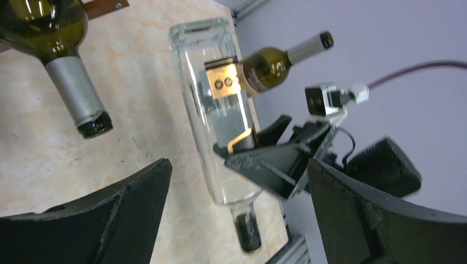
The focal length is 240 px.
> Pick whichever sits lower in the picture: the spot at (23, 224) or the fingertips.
The spot at (23, 224).
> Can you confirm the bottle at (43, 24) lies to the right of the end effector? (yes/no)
No.
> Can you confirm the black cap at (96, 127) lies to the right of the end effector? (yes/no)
No.
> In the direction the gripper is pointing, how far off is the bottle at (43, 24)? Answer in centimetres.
10.9 cm.
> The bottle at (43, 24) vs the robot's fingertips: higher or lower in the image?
Higher.
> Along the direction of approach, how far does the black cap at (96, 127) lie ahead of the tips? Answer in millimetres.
57 mm.
